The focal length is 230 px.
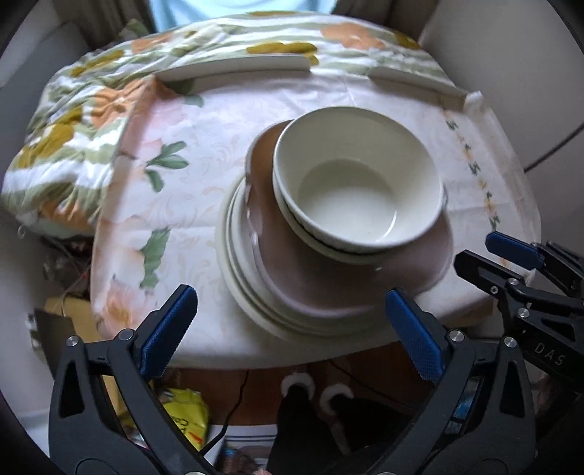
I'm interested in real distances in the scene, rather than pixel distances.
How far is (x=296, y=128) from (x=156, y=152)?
21.3 centimetres

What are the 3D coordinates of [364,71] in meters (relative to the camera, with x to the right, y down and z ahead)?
(0.252, -0.527, 0.619)

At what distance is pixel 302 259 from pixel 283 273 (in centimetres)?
1.5

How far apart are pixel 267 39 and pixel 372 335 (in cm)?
96.8

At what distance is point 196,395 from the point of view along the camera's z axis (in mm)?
691

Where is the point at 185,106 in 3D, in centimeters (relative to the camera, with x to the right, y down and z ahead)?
(-16.2, -17.8, 28.0)

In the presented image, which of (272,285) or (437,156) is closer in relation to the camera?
(272,285)

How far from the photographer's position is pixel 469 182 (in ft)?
0.907

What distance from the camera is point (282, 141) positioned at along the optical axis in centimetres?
13.4

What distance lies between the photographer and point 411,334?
0.253ft

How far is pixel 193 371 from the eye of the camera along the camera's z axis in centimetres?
75.3

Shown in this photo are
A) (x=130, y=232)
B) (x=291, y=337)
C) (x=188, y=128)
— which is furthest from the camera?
(x=188, y=128)

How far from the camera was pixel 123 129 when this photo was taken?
21.3 centimetres

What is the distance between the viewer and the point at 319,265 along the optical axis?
141mm

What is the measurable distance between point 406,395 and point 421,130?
1111 millimetres

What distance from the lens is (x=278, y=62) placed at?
29.4 centimetres

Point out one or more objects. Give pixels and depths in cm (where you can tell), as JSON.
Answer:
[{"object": "mauve wavy-rimmed dish", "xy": [292, 278], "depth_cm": 13.3}, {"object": "yellow bag", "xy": [186, 413]}, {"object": "clothed table", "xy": [175, 183], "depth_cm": 23.5}]
